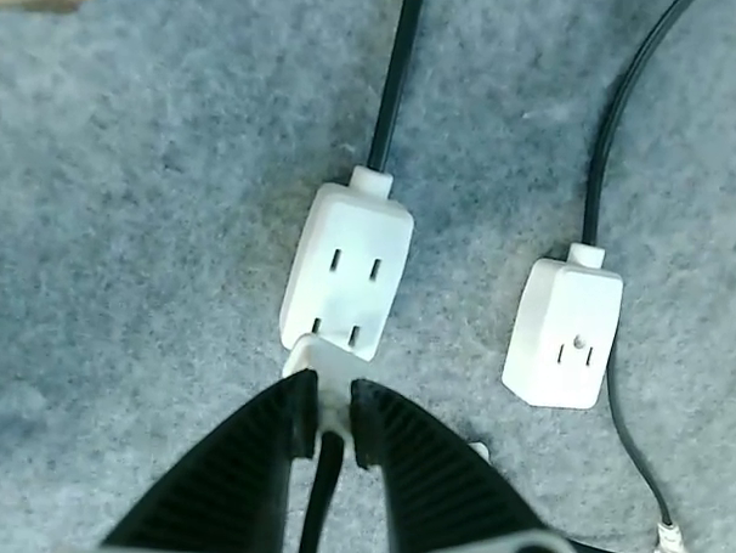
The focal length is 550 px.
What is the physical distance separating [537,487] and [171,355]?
0.171 metres

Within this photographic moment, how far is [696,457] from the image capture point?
0.267 m

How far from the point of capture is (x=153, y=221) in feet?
0.509

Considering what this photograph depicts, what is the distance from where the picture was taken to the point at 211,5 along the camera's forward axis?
139 mm

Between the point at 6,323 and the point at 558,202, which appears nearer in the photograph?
the point at 6,323

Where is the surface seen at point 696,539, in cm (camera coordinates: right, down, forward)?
(18.0, 14.4, 29.6)

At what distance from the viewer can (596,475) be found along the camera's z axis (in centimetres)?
25.3

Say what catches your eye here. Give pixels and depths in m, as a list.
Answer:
- white outlet socket [345, 269]: 0.155 m
- white two-prong plug [312, 355]: 0.137 m

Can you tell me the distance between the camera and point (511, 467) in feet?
0.773

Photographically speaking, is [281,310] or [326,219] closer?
[326,219]

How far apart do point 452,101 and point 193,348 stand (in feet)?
0.362

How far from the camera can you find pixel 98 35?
135mm

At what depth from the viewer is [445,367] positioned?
0.204 meters

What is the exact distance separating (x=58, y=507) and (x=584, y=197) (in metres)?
0.206

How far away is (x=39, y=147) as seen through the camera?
0.141m

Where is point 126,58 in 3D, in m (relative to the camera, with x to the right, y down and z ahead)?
(-0.060, -0.054, 0.138)

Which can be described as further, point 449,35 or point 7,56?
point 449,35

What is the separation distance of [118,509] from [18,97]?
0.443 ft
